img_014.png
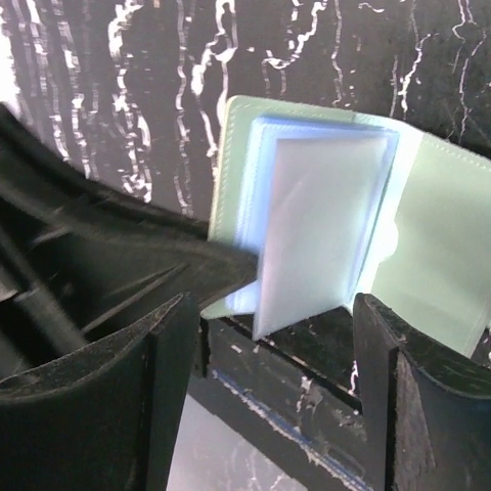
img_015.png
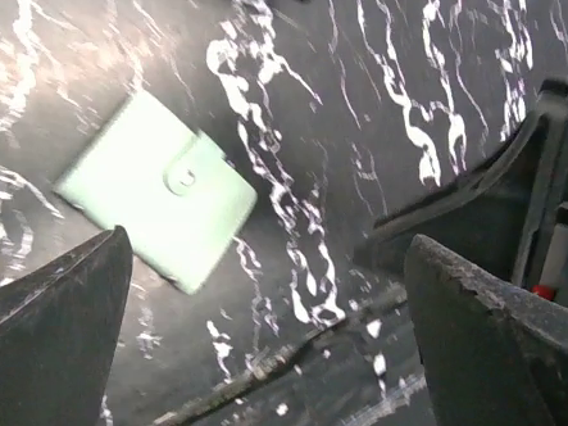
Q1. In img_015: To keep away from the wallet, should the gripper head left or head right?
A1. right

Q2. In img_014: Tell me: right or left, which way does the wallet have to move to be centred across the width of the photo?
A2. left

